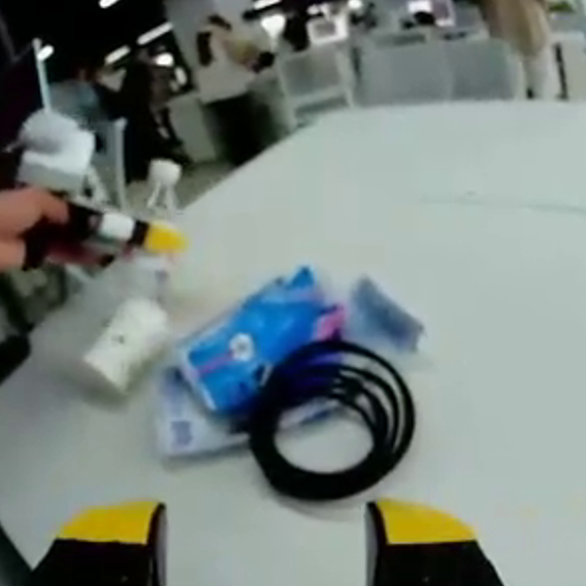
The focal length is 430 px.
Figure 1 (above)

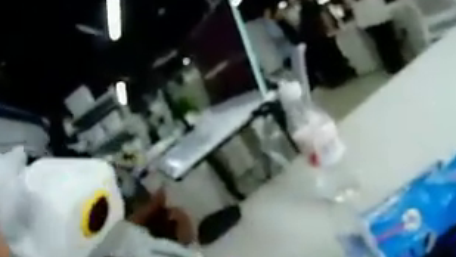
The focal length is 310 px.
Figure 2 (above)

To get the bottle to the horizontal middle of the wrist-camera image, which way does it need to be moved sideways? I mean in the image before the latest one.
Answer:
Right
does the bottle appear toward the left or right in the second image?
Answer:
Right
